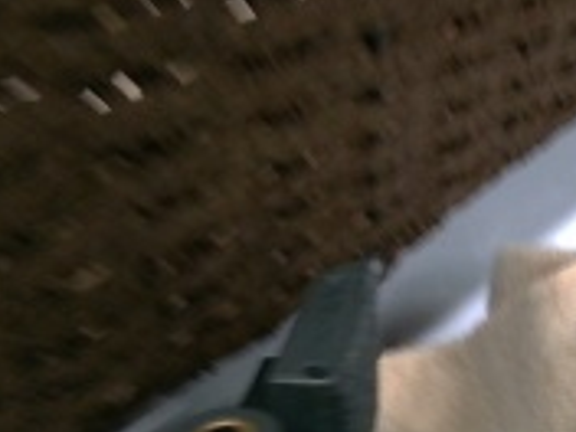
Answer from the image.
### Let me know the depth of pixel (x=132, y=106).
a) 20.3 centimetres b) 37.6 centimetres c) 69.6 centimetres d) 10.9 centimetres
d

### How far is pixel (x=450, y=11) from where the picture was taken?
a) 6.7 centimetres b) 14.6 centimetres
b

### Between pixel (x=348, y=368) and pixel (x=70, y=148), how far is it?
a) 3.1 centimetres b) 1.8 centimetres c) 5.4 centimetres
c

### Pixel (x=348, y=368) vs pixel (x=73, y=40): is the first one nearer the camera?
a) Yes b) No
a

